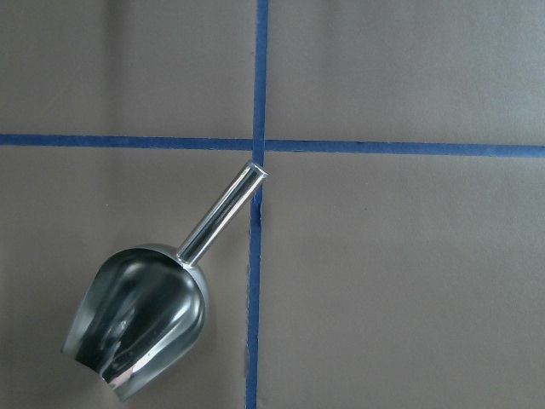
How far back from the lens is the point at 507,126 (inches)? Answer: The camera is 13.4 in from the point at 507,126.
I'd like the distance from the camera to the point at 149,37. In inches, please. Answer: The depth is 13.7 in.
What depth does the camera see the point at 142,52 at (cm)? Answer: That's 34.8 cm.
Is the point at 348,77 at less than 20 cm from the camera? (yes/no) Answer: No
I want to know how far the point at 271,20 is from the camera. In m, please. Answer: The camera is 0.344 m from the point at 271,20.
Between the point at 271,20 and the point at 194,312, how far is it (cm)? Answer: Close to 25.7 cm.
